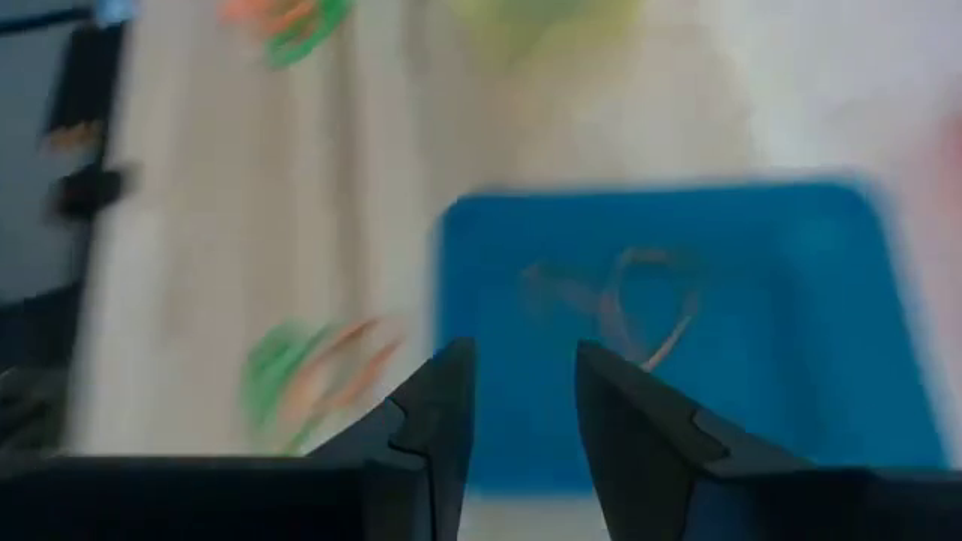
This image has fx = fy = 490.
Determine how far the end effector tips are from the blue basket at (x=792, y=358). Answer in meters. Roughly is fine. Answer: 0.19 m
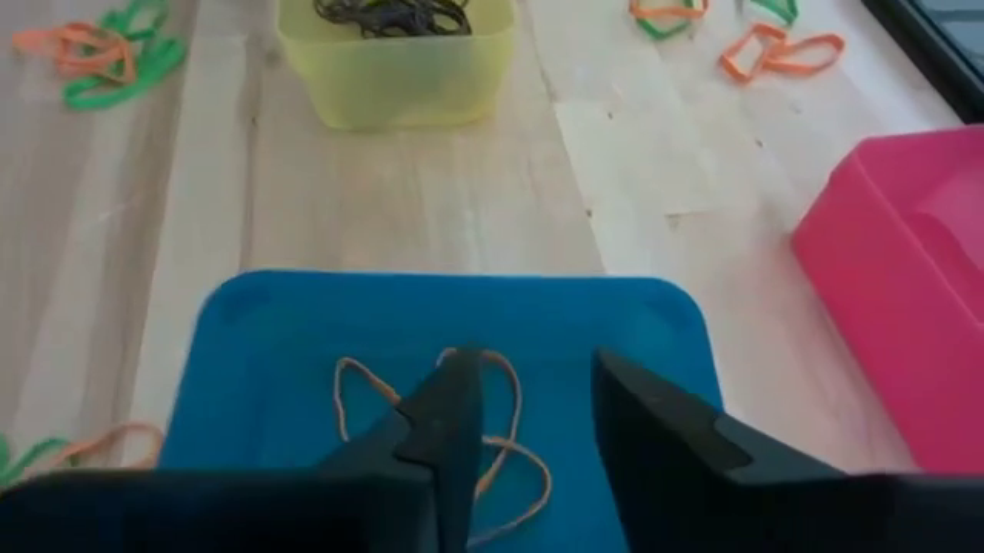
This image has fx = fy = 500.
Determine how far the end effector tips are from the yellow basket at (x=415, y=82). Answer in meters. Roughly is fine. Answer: 0.22 m
